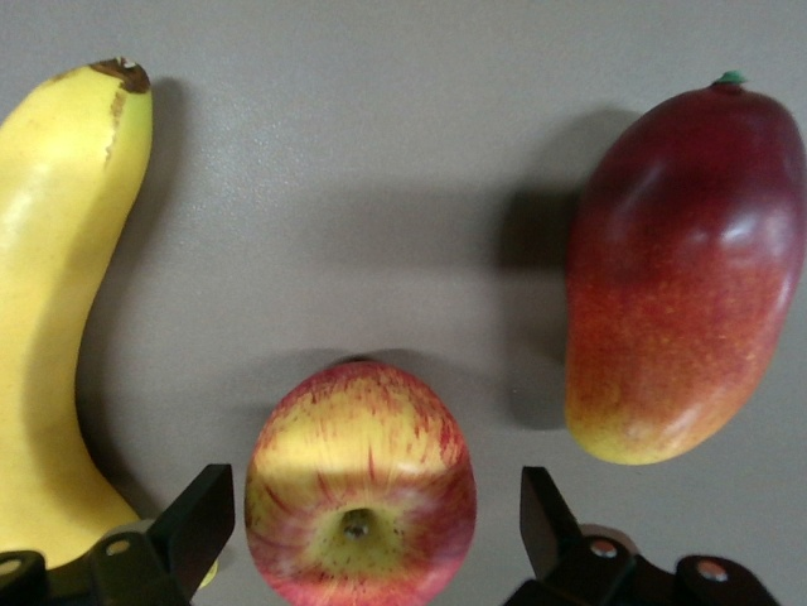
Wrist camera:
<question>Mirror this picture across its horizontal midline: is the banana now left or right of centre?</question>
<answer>Left.</answer>
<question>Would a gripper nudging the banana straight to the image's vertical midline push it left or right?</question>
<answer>Right.</answer>
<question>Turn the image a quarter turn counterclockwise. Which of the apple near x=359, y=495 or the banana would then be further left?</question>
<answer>The banana.</answer>
